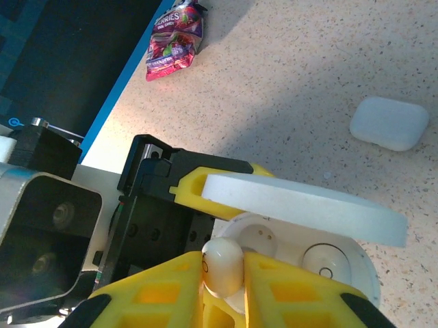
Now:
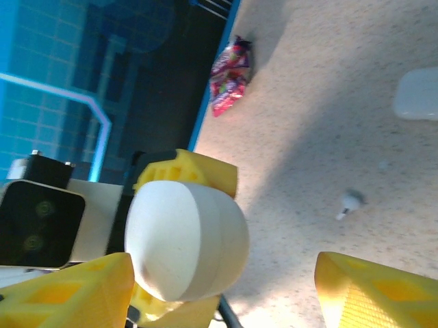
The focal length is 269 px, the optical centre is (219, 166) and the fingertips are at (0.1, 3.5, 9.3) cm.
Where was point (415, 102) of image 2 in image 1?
[372, 127]
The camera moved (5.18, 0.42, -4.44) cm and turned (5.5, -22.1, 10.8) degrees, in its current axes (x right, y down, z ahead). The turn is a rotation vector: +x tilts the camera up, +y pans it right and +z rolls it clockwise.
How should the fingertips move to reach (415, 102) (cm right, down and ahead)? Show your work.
Same point in image 1: (372, 127)
Lens distortion: small
Without the rotation = (372, 127) rotated by (-5.5, 22.1, -10.8) degrees = (540, 93)
Disparity in x = 540 - 415 = 125 px
Pixels from centre = 540 - 219 = 321 px
Depth = (focal length · move right - pixels from centre · move ahead) / disparity = (269 · 5.18 - 321 · (-4.44)) / 125 = (1393.42 - (-1425.24)) / 125 = 2818.66 / 125 = 22.5 cm
Right of the camera ≈ 16.6 cm
Down from the camera ≈ -5.5 cm
From the fingertips = (right, down, depth) - fingertips = (16.6, -5.5, 22.5) - (0.1, 3.5, 9.3) = (16.5, -9.0, 13.2) cm
Is that point where the fingertips would close? no
